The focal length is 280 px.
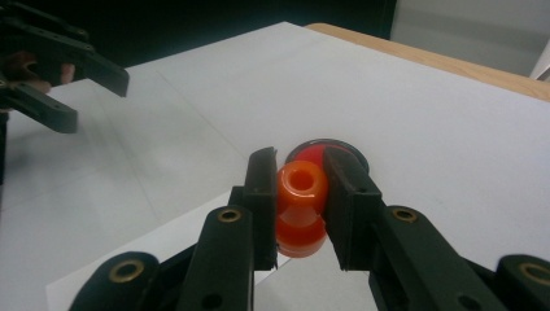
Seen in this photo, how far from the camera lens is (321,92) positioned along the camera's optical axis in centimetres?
35.5

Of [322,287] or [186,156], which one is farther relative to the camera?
[186,156]

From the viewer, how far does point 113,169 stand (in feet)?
0.894

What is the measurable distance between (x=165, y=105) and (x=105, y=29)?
0.827ft

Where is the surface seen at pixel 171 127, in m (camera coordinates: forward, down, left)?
(0.320, -0.031, 0.117)

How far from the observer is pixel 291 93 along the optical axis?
0.357 meters

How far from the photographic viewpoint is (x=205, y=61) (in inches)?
18.14

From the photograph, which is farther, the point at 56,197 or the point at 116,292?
the point at 56,197

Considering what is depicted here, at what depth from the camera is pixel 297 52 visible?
46.1cm

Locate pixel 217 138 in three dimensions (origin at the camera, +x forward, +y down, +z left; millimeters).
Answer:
(299, -18, 61)

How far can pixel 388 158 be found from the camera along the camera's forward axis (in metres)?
0.254

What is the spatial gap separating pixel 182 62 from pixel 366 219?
18.04 inches

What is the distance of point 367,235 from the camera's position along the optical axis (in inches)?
2.90

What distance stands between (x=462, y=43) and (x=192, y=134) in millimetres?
1611

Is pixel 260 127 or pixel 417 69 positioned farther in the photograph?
pixel 417 69

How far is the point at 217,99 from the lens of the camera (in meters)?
0.362

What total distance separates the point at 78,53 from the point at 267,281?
9.49 inches

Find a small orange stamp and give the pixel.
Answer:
(300, 188)
